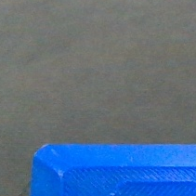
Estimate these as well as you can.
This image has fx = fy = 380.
Input: Distance of the spot at (x=87, y=33) from camera < 74 cm?
(A) Yes
(B) No
Output: A
Input: distance camera the spot at (x=151, y=61)
(A) 77 cm
(B) 46 cm
(C) 17 cm
(D) 28 cm
Output: B
Input: How much farther from the viewer is the spot at (x=0, y=112) than the spot at (x=3, y=195)?
(A) 3 cm
(B) 5 cm
(C) 16 cm
(D) 9 cm
Output: D
Input: Say how far the spot at (x=0, y=112) is from the spot at (x=76, y=119).
(A) 9 cm
(B) 5 cm
Output: A
Input: Please estimate how far the spot at (x=3, y=195) lies from the spot at (x=44, y=105).
(A) 26 cm
(B) 12 cm
Output: B
Input: Looking at this photo, what's the depth of the spot at (x=67, y=133)?
(A) 18 cm
(B) 37 cm
Output: B
Input: Could you check if the spot at (x=44, y=105) is closer to the camera than 70 cm?
(A) No
(B) Yes
Output: B
